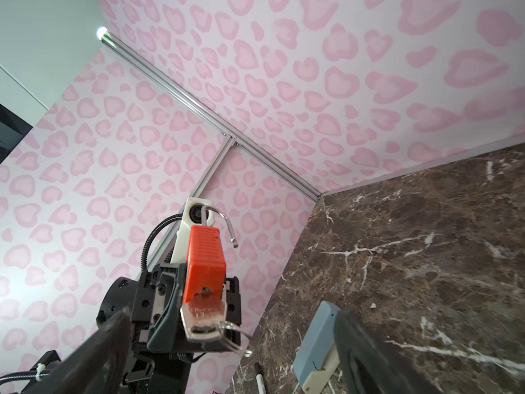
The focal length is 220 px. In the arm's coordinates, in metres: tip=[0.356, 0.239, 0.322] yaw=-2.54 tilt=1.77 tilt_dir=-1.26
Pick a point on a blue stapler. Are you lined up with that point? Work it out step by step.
Blue stapler: pixel (316, 361)
Where the gripper would land if it went straight down: below the image
Gap right in the image: about -0.123 m
Gap up in the image: about 0.266 m
Image right, in the arm's axes = (cos(yaw), sin(yaw)) = (cos(-2.54), sin(-2.54)) = (-0.824, -0.566)
Image up, in the arm's axes = (-sin(yaw), cos(yaw)) = (0.566, -0.824)
Move = gap right * image right + gap up * image up = -0.123 * (-0.824, -0.566) + 0.266 * (0.566, -0.824) = (0.252, -0.150) m
Goal = tip + move = (0.356, 0.239) + (0.252, -0.150) = (0.608, 0.089) m
Distance to move = sqrt(0.252^2 + (-0.150)^2) = 0.293 m
Lined up (within 0.02 m)? 0.293 >= 0.02, so no
